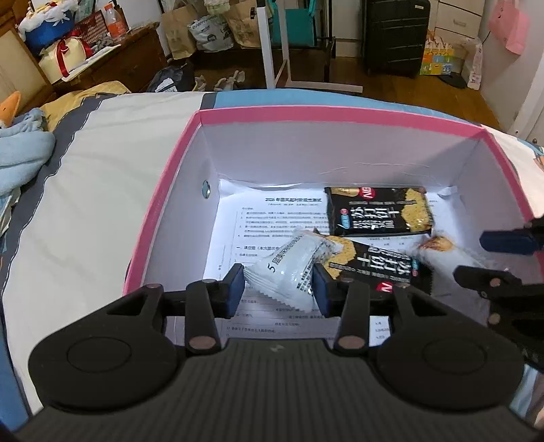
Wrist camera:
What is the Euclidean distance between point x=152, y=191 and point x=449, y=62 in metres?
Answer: 1.790 m
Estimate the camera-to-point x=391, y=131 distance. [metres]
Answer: 0.203 m
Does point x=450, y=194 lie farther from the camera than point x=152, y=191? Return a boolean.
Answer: false
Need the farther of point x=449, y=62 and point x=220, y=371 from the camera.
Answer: point x=449, y=62
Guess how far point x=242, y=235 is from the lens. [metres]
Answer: 0.256 m
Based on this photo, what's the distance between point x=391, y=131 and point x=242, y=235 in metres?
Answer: 0.176 m
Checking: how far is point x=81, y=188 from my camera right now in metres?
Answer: 0.345 m
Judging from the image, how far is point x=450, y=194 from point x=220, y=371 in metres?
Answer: 0.311 m
